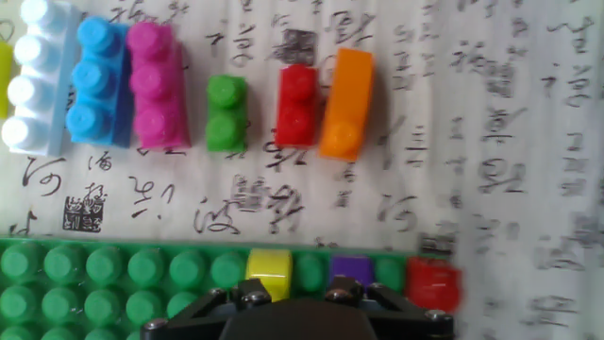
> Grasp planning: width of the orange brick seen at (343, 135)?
~3.4 cm.
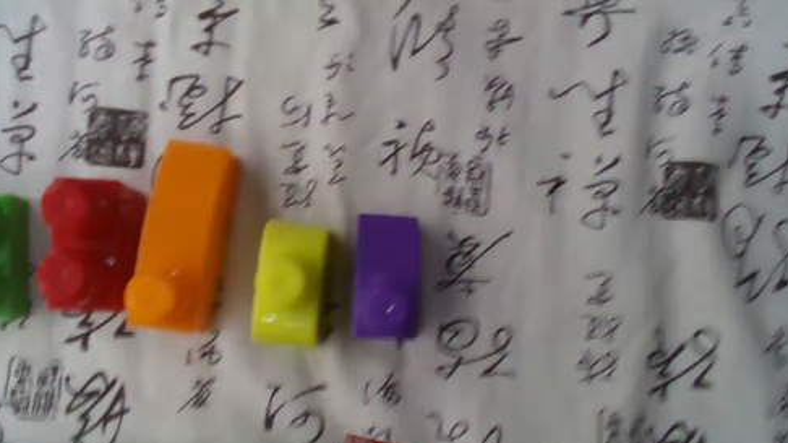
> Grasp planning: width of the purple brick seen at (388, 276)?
~3.1 cm.
